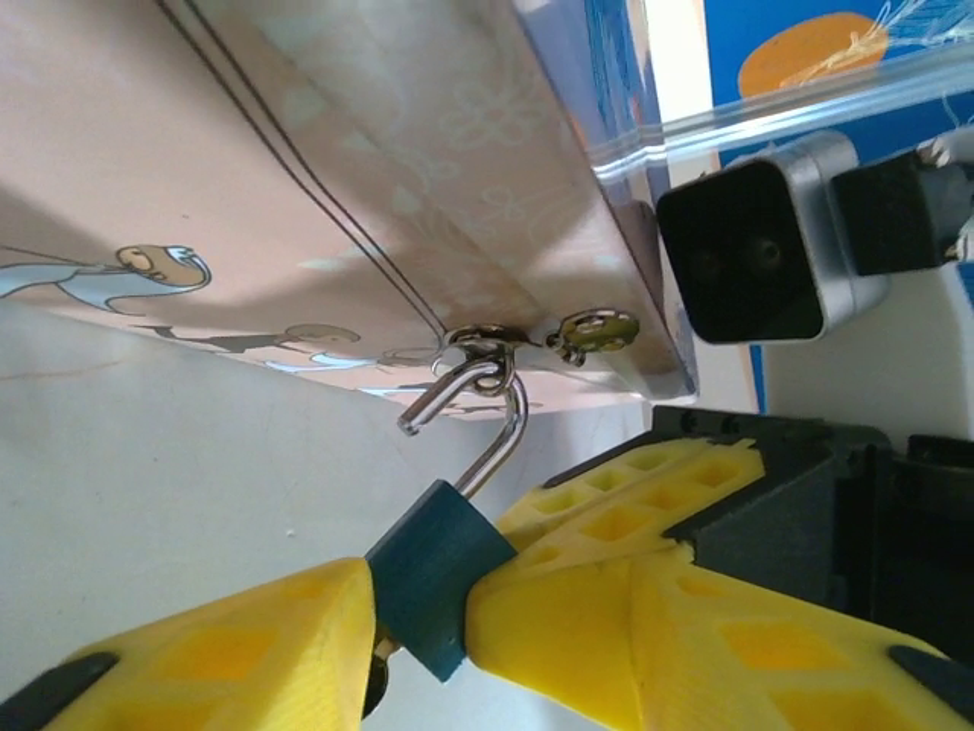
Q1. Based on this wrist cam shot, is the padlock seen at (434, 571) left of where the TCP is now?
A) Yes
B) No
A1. A)

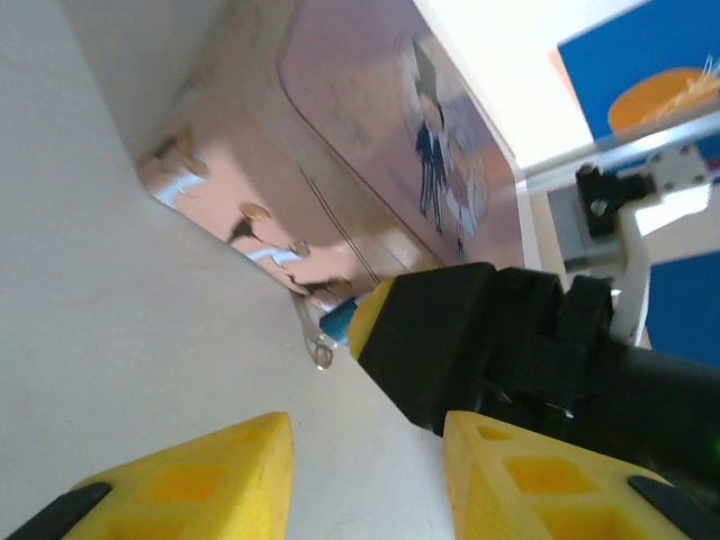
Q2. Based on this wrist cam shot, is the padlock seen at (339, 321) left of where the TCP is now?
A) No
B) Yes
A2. B)

